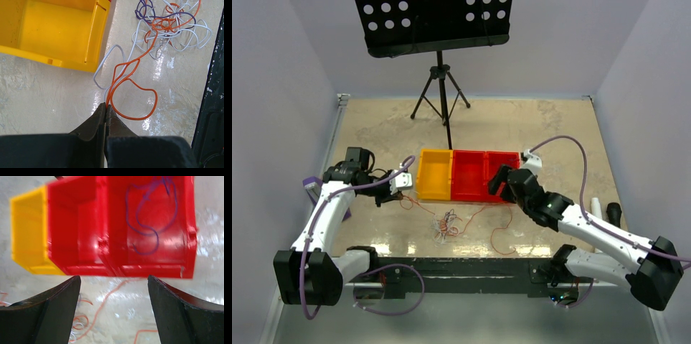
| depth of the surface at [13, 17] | 243 millimetres |
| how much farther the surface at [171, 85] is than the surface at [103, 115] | 146 millimetres |
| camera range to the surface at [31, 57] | 190 millimetres |
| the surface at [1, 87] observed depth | 275 millimetres |
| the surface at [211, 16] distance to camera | 241 millimetres |
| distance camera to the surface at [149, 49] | 248 millimetres |
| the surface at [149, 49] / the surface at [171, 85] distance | 79 millimetres |
